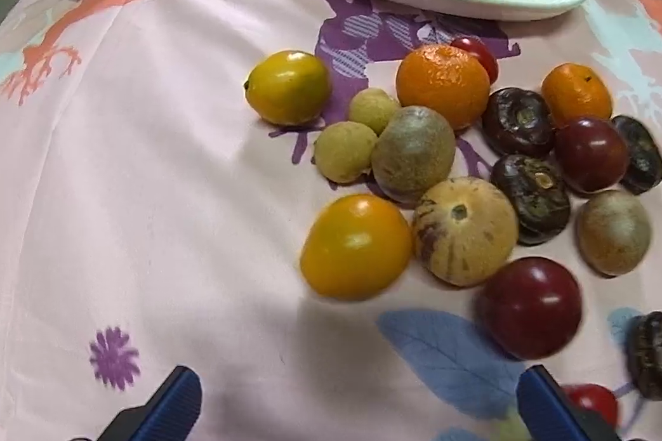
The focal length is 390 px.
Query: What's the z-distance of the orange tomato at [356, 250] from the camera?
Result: About 13.5 centimeters.
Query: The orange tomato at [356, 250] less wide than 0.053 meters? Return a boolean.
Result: true
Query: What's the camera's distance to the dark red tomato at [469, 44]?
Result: 19.0 centimeters, roughly.
